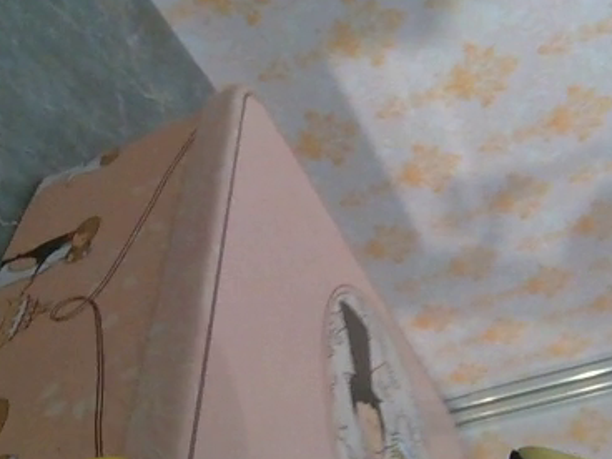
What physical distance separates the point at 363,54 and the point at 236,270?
32.7 centimetres

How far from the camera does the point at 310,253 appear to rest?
0.716ft

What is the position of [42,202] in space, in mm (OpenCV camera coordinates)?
(-90, -9, 226)

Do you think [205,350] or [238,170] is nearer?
[205,350]

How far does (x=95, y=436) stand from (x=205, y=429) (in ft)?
0.085

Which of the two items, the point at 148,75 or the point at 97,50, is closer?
the point at 97,50

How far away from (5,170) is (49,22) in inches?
3.37

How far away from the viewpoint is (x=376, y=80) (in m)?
0.472

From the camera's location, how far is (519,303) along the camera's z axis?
0.698 meters

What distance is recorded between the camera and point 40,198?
0.229 metres

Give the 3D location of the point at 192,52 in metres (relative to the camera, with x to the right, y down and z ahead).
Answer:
(-0.074, -0.115, 0.428)

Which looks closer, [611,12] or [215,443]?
[215,443]

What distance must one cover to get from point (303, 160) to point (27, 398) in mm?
388

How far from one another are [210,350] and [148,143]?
4.08 inches

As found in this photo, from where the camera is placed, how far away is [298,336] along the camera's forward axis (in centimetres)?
18.4

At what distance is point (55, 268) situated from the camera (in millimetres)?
189

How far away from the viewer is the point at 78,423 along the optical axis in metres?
0.139

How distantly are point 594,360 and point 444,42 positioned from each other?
1.696 feet

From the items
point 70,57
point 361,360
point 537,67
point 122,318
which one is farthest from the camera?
point 537,67

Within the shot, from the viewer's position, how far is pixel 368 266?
0.633 metres

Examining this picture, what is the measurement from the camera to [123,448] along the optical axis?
4.99 inches

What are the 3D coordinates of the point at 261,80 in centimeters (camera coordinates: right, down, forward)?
(-3.1, -10.5, 46.5)

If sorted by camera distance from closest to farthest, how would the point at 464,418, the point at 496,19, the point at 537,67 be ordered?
1. the point at 496,19
2. the point at 537,67
3. the point at 464,418
